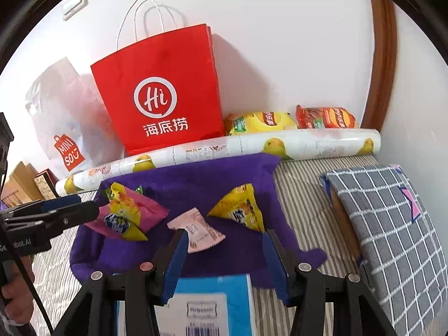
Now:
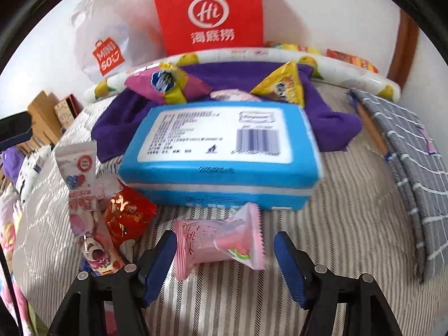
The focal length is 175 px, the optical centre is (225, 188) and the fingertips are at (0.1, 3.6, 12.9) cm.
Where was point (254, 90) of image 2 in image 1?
[212, 212]
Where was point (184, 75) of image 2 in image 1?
[137, 211]
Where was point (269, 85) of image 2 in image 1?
[226, 211]
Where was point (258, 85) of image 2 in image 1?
[215, 209]
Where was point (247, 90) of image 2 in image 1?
[205, 213]
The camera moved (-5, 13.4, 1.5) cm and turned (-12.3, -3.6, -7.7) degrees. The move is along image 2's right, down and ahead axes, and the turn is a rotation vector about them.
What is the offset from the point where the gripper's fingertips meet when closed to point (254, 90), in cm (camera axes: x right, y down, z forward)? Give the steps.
In image 1: (212, 212)
Lens distortion: too large to triangulate
Depth ≈ 24.3 cm
Right of the camera ≈ 4.6 cm
Down from the camera ≈ -15.4 cm
From the fingertips = (right, down, depth) − fingertips = (4.6, -15.4, 24.3) − (0.1, 3.6, 12.9) = (4.5, -19.0, 11.4) cm
Would closing now pinch that exact spot? no
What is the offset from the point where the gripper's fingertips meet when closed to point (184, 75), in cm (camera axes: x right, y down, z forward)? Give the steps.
In image 1: (137, 211)
Lens distortion: too large to triangulate
Depth ≈ 21.3 cm
Right of the camera ≈ -6.0 cm
Down from the camera ≈ -16.6 cm
From the fingertips = (right, down, depth) − fingertips = (-6.0, -16.6, 21.3) − (0.1, 3.6, 12.9) = (-6.1, -20.2, 8.4) cm
Would closing now pinch that exact spot? no
